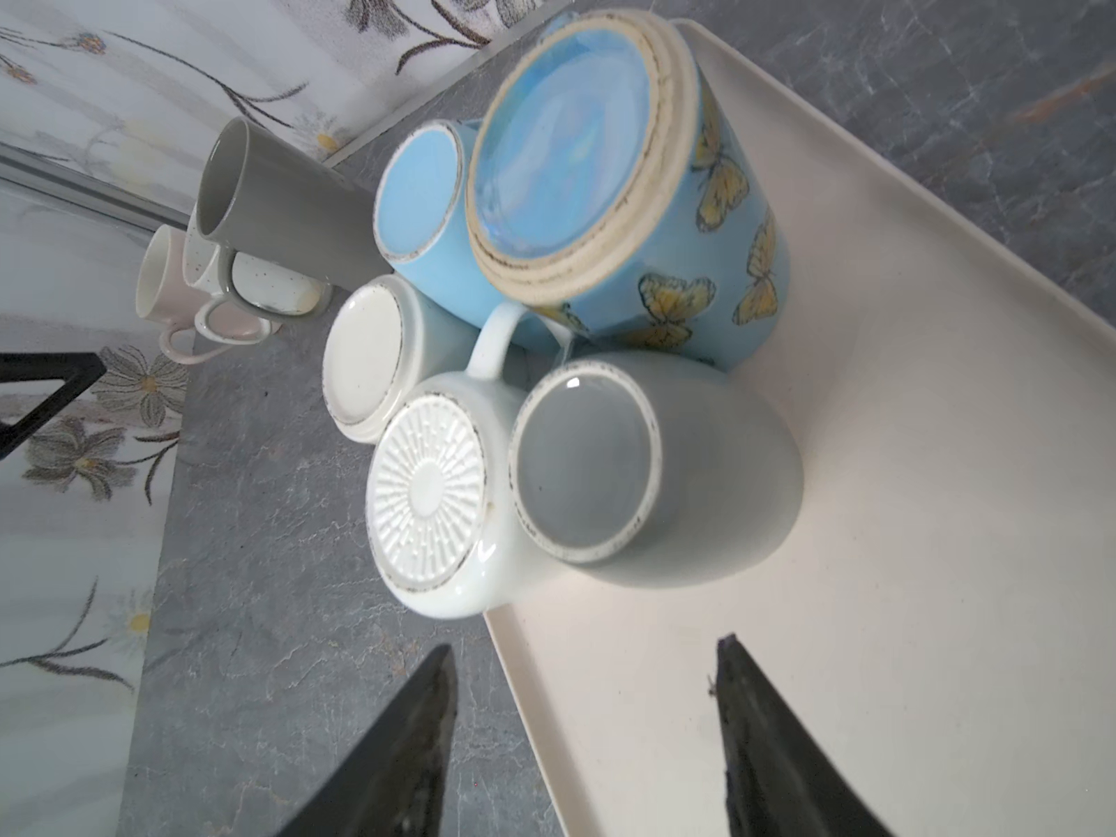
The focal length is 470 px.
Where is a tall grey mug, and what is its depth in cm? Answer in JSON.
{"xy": [277, 207], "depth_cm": 31.7}
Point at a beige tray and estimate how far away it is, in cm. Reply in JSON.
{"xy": [983, 617], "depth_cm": 15.2}
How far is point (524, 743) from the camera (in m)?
0.249
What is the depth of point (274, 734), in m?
0.391
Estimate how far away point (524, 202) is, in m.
0.141
